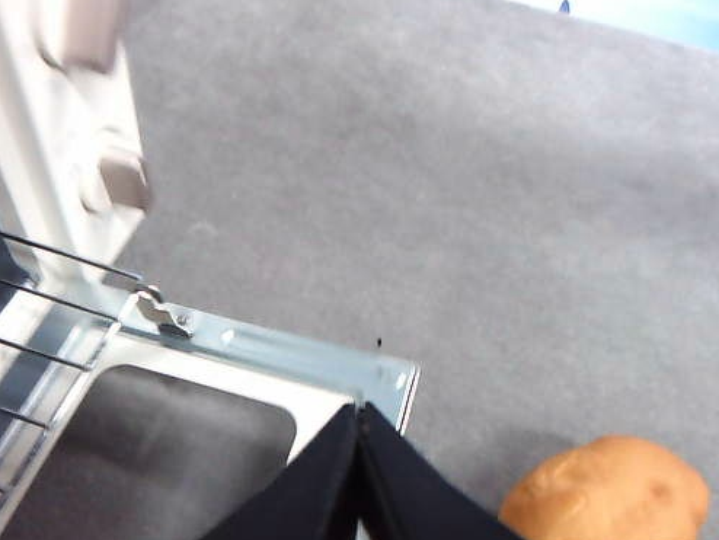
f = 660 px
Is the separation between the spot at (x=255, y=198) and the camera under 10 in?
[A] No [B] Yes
A
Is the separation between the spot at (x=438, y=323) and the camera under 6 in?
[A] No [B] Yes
A
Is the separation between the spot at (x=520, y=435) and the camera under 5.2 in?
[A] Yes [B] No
B
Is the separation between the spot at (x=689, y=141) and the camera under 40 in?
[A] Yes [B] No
A
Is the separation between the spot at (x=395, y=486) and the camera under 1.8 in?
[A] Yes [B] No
B
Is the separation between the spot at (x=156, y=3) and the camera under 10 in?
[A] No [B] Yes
A
